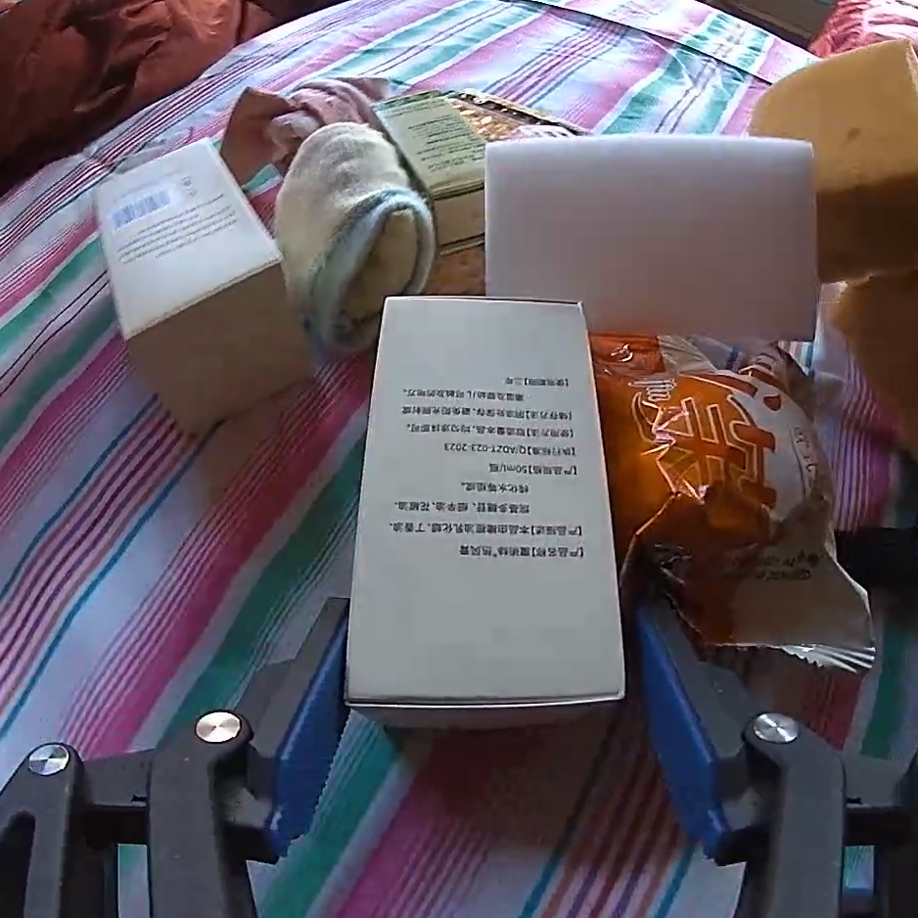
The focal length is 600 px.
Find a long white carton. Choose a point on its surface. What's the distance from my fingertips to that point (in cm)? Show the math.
Where the fingertips would meet: at (493, 606), depth ≈ 13.1 cm
Long white carton: at (483, 491), depth ≈ 11.8 cm
Ahead = object depth − fingertip depth = 11.8 − 13.1 = -1.3 cm
Right of the fingertips ≈ -0.2 cm
Down from the fingertips ≈ -2.7 cm
Total distance = √(ahead² + right² + down²) = √((-1.3)² + (-0.2)² + (-2.7)²) = 3.0 cm
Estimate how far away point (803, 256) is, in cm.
13.3
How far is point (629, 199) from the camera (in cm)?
13.9
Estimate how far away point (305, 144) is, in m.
0.188
